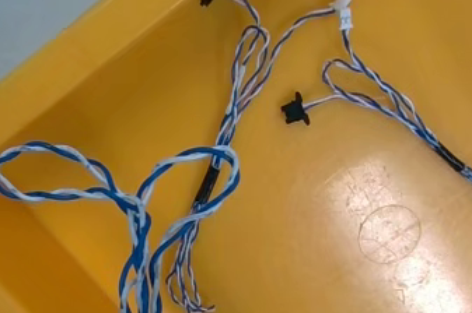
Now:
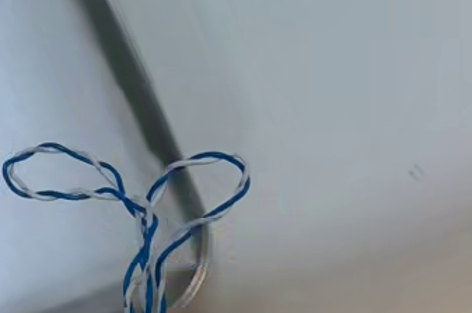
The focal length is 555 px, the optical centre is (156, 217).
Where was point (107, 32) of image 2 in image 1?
out of view
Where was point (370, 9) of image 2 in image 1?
out of view
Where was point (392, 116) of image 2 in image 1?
out of view
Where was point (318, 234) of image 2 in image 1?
out of view
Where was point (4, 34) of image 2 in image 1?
out of view
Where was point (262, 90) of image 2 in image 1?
out of view
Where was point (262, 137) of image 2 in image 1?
out of view
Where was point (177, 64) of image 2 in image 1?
out of view
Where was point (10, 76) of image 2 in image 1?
out of view
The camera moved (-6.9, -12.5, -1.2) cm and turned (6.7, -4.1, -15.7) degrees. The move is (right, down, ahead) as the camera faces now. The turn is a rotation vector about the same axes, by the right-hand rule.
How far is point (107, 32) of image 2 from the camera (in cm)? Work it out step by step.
Match in image 1: out of view, so can't triangulate
Depth by eye: about 23.1 cm
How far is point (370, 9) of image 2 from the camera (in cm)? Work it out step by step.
Match in image 1: out of view, so can't triangulate
Depth by eye: about 22.0 cm
